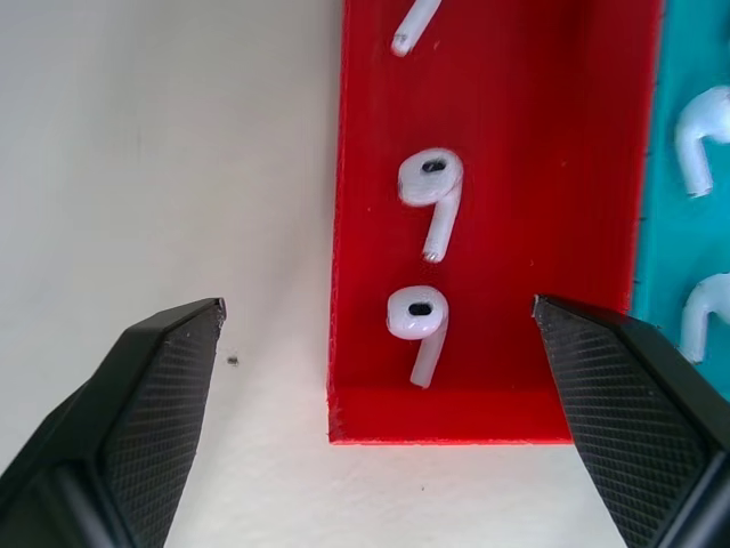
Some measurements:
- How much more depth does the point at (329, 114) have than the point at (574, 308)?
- 0.067 m.
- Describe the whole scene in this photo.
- White wireless earbuds lie in a red area and a neighbouring teal area, next to a plain pale surface. Two dark gripper fingers with textured inner faces reach in from the lower left and lower right corners.
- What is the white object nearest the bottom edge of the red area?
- It is a white wireless earbud with a stem.
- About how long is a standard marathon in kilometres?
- A standard marathon is about 42.2 kilometres long.
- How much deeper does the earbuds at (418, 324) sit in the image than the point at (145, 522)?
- 0.068 m.
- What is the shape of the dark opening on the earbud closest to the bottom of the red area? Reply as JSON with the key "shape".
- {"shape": "oval"}
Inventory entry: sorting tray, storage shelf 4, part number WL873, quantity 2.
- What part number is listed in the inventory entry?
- The part number listed is WL873.
